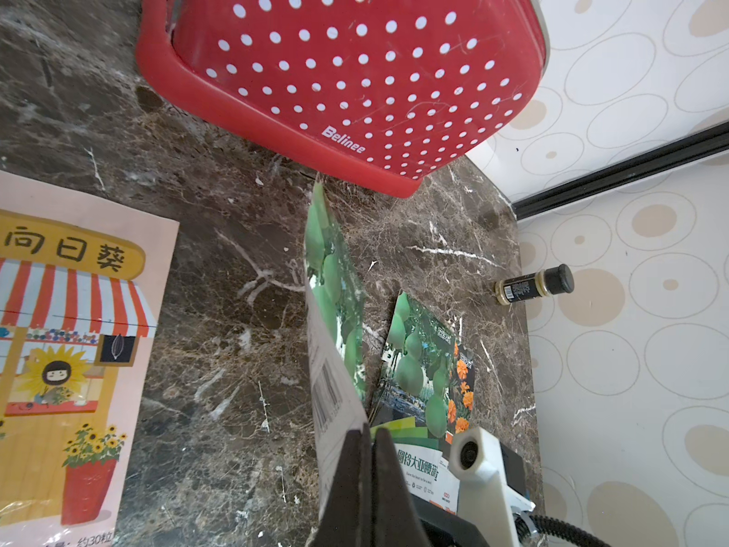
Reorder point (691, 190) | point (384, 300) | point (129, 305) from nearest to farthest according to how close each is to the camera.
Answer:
point (129, 305) < point (384, 300) < point (691, 190)

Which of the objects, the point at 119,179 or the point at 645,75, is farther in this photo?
the point at 645,75

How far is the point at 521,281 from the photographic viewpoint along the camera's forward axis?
48.0 centimetres

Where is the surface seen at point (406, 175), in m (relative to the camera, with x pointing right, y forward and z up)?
(0.044, 0.326, 0.098)

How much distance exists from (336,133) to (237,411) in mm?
209

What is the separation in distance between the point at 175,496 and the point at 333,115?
254 mm

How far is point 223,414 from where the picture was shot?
204 millimetres

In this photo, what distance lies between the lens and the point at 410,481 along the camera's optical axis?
0.286 metres

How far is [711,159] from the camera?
50.1 cm

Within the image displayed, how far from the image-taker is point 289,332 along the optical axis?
247mm

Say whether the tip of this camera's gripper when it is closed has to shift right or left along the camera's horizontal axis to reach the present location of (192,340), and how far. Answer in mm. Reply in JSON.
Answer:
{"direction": "left", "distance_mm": 112}

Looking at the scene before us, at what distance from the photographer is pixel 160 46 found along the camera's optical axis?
0.619 ft

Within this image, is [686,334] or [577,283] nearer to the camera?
[686,334]

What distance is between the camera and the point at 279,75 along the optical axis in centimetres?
19.8

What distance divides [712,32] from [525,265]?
407 millimetres

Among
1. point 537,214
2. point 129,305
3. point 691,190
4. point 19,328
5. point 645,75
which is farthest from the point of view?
point 537,214

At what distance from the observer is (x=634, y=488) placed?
0.462m

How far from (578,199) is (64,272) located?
77.2cm

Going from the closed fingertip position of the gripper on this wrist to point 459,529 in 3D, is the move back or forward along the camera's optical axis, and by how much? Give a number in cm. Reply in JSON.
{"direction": "forward", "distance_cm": 7.1}

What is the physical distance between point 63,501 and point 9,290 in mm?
99

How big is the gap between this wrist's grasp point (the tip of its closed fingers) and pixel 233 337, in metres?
0.154

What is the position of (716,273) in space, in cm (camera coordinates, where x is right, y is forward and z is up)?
(53.4, 46.1, 0.1)

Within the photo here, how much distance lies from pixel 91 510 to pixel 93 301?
99 millimetres

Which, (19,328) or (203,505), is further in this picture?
(203,505)

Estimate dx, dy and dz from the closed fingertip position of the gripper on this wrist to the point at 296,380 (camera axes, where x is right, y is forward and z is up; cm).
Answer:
(-5.4, 14.8, -2.9)

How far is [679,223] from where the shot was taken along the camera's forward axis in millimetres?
509

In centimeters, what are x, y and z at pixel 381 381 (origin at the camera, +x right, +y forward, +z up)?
(1.7, 29.6, -9.8)
